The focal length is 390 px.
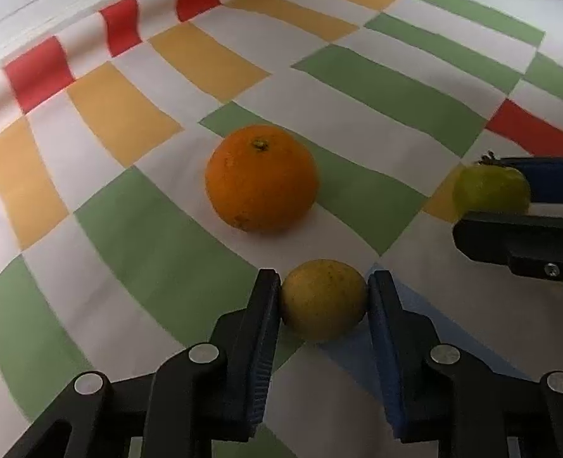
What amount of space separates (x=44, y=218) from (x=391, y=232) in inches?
6.20

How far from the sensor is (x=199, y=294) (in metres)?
0.138

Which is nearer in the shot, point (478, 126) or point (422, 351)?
point (422, 351)

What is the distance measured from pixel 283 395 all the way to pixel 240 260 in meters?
0.053

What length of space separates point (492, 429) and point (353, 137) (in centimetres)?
14.7

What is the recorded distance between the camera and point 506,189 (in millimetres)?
115

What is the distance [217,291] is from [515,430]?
0.106m

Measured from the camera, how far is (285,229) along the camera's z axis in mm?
152

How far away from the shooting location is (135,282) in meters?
0.142

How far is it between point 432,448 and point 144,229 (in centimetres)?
13.4

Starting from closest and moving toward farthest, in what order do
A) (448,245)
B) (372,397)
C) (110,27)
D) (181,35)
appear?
(372,397), (448,245), (110,27), (181,35)

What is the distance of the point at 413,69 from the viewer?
0.208m

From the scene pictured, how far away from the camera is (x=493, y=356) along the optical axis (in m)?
0.115

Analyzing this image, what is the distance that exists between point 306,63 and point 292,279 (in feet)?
0.498

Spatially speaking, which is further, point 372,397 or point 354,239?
point 354,239

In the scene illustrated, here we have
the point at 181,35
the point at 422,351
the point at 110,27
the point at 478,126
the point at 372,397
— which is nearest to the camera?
the point at 422,351

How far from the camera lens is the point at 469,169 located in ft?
0.403

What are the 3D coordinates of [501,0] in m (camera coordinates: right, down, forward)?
(0.211, -0.219, 0.285)

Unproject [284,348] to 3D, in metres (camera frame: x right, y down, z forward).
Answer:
(0.000, 0.040, 0.126)

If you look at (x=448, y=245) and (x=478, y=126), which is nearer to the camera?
(x=448, y=245)

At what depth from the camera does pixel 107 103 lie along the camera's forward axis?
206 millimetres

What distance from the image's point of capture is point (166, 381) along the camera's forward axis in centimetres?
7.4

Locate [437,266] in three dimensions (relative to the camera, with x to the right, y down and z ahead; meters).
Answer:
(0.058, 0.015, 0.138)
